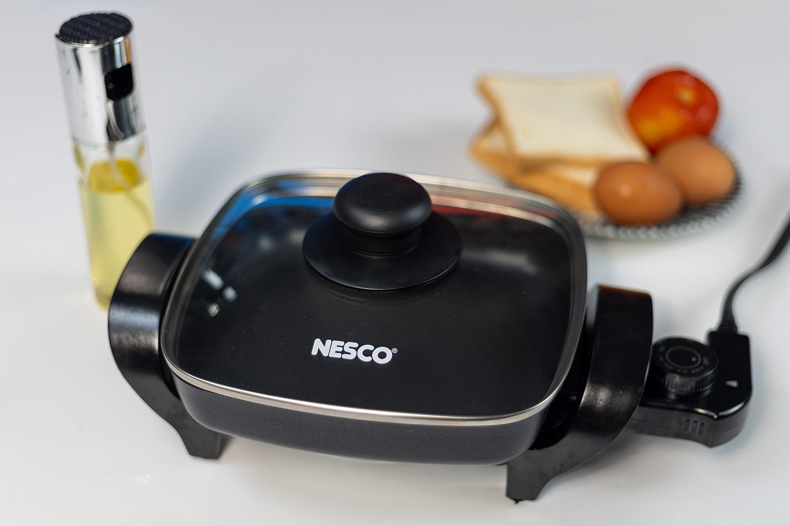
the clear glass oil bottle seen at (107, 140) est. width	4.1 centimeters.
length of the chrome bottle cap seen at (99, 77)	6.9 centimeters.
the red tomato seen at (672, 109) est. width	6.1 centimeters.
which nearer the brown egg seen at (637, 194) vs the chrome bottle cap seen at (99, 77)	The chrome bottle cap.
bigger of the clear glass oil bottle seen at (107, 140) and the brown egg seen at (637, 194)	The clear glass oil bottle.
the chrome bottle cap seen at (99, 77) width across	3.8 centimeters.
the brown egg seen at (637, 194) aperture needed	3.9 centimeters.
